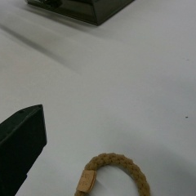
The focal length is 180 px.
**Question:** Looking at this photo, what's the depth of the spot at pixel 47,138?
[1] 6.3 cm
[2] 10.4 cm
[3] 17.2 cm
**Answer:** 3

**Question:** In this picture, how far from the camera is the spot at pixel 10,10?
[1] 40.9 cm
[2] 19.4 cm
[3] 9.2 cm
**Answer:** 1

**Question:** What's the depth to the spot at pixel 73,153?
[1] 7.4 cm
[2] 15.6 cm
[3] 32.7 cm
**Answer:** 2

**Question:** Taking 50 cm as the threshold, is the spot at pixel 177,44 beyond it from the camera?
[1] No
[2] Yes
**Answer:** 1

